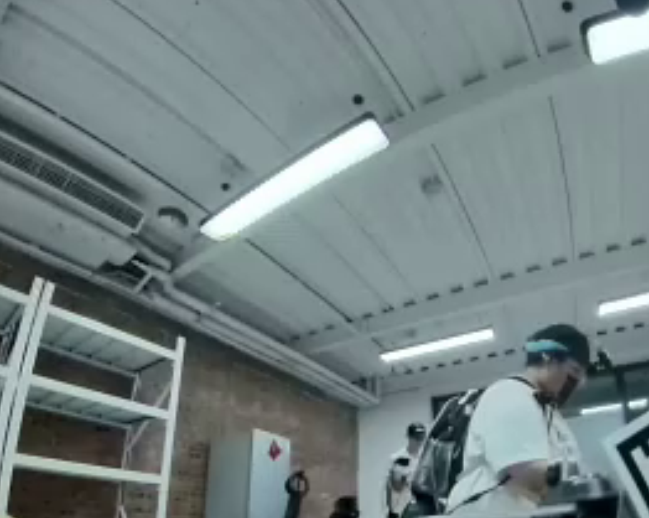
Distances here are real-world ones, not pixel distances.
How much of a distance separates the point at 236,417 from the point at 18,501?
7.135 ft

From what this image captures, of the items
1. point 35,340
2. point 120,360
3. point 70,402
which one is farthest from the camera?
point 120,360

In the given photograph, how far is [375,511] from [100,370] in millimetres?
4192

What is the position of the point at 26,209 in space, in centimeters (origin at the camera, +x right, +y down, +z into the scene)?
(-186.1, -46.1, 206.3)

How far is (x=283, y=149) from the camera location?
240.5 cm

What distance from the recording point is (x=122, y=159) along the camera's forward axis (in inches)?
90.12

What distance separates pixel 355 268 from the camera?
3398mm

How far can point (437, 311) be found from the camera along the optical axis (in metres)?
3.683

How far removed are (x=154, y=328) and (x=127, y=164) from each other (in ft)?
4.711

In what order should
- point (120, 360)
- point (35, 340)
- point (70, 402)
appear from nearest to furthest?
point (35, 340)
point (70, 402)
point (120, 360)

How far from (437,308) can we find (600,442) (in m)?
2.720

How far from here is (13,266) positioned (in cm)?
222.6

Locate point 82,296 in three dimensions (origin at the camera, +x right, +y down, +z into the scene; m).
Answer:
(-1.864, 0.182, 2.595)

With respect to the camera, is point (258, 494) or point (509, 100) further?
point (258, 494)

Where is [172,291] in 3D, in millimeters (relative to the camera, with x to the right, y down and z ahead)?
(-1199, 209, 2859)

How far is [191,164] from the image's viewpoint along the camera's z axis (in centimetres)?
242.6

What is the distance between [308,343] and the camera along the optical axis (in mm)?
4326

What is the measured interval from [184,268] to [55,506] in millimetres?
2034

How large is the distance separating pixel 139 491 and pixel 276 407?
1.952m

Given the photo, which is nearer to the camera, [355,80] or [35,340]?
[35,340]

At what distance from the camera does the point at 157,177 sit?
8.117 ft

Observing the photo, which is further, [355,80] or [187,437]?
[187,437]

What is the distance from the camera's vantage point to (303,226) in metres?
2.962
